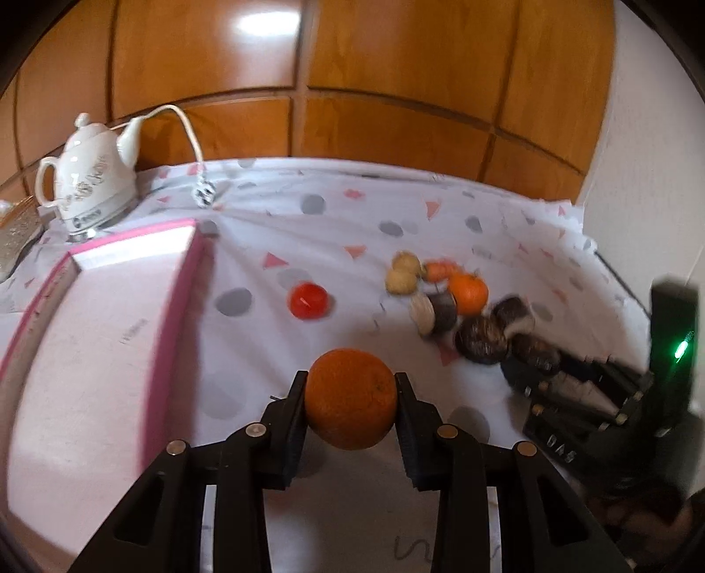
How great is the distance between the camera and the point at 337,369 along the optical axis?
0.096 metres

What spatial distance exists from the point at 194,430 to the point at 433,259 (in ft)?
0.879

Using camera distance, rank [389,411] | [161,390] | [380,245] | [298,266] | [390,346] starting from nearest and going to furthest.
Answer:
[389,411] → [161,390] → [390,346] → [298,266] → [380,245]

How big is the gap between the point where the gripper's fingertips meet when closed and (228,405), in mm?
70

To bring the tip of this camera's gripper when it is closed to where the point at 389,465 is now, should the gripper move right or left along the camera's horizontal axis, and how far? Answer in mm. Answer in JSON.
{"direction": "right", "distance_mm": 21}

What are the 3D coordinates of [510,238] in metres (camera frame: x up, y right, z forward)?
(0.107, 0.253, 0.361)

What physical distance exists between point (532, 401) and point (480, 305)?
9.4 centimetres

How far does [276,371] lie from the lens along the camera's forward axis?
0.155 m

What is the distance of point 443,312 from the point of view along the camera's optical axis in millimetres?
182

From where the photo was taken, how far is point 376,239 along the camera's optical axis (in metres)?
0.291

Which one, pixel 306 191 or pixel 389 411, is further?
pixel 306 191

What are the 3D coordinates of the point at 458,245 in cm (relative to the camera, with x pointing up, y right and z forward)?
(7.8, 13.7, 31.6)

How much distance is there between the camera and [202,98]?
0.304 m

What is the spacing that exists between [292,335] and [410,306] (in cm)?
9.2

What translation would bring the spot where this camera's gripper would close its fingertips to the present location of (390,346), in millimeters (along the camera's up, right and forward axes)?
(7, 28, 54)

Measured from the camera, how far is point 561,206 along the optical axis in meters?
0.458

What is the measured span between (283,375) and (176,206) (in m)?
0.316

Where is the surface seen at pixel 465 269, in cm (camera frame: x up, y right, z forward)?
(4.1, 12.8, 27.7)

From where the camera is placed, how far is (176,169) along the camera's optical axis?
347 millimetres

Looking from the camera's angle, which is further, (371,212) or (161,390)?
(371,212)

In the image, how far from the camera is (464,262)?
0.288 metres

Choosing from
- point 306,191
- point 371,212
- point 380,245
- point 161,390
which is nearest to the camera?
point 161,390

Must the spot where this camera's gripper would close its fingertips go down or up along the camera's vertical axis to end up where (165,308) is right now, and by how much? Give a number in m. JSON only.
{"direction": "up", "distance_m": 0.034}

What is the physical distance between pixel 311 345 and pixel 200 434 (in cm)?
9.0

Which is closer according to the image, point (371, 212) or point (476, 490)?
point (476, 490)

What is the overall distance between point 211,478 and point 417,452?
0.063m

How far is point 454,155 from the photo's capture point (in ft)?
1.457
